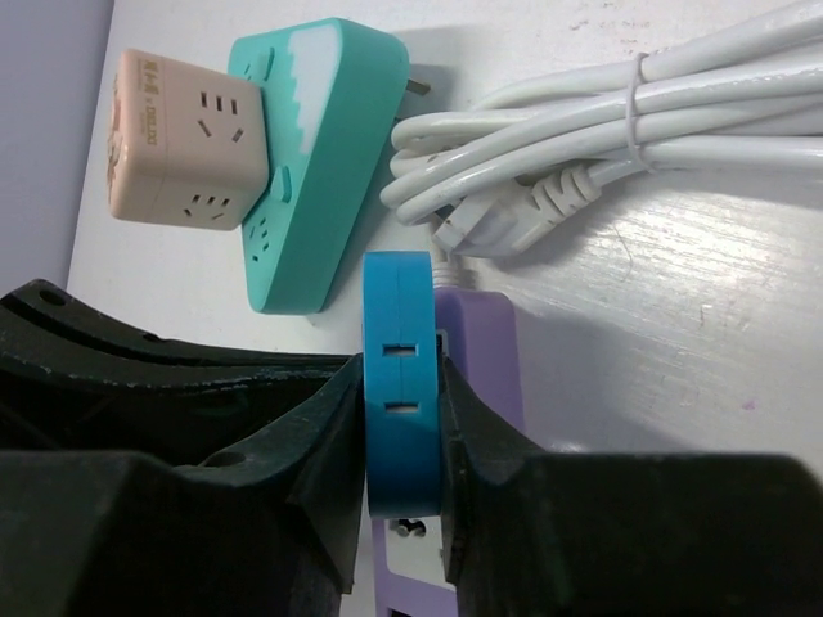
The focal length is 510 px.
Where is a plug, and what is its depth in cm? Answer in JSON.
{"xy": [187, 129], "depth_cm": 17.4}
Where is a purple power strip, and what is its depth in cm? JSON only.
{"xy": [476, 320], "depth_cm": 15.1}
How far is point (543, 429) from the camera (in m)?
0.165
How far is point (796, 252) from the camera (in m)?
0.123
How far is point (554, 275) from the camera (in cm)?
16.4
